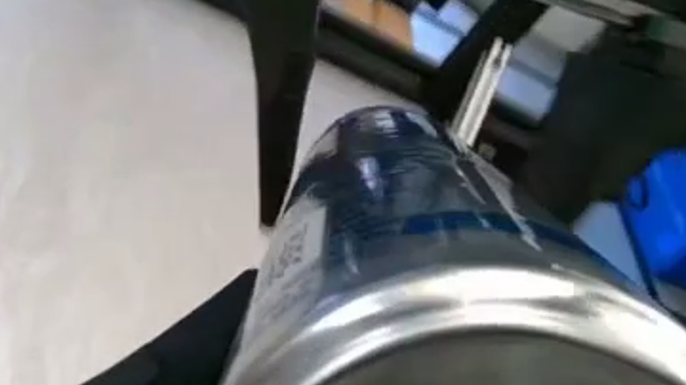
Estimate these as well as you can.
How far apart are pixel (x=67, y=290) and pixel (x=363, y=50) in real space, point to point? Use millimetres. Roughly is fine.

397 mm

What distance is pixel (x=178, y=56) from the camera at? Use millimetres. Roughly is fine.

513 mm

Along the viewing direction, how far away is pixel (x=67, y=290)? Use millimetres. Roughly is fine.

351 mm

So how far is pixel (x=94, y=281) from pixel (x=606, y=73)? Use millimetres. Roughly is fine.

300 mm

